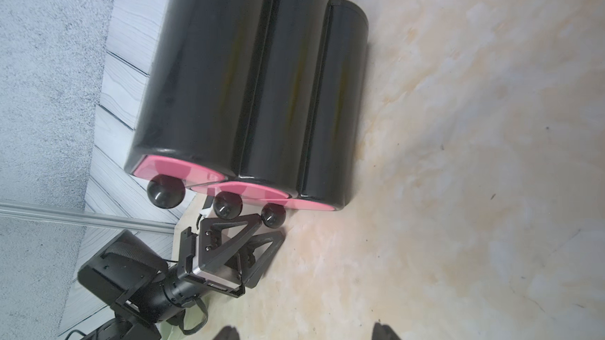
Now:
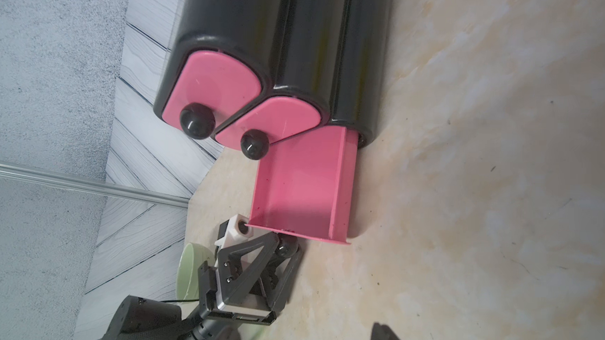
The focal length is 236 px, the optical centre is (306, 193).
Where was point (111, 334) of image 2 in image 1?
moved
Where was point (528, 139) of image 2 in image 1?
[527, 166]
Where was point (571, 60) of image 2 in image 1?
[562, 86]
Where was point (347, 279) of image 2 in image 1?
[346, 315]
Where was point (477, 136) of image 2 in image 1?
[473, 162]
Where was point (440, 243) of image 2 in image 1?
[444, 277]
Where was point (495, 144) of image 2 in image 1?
[492, 171]
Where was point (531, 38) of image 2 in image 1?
[519, 64]
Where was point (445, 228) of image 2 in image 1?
[447, 260]
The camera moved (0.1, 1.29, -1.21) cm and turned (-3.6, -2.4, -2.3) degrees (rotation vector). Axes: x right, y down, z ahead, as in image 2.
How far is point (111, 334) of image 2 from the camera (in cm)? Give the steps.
Match in image 1: it moved, so can't triangulate
Depth by eye ≈ 26.0 cm
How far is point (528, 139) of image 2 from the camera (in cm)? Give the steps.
Match in image 1: (527, 166)
Lens distortion: small
Corrected for the turn = (527, 166) rotated by (3.6, 2.4, 2.3) degrees = (550, 159)
Parallax in x = 550 - 528 = 22 px
Pixels from centre = 550 - 306 = 244 px
Depth = (focal length × move right - pixels from centre × move ahead) / parallax = (236 × 0.1 - 244 × (-1.21)) / 22 = (23.6 - (-295.24)) / 22 = 318.84 / 22 = 14.5 cm
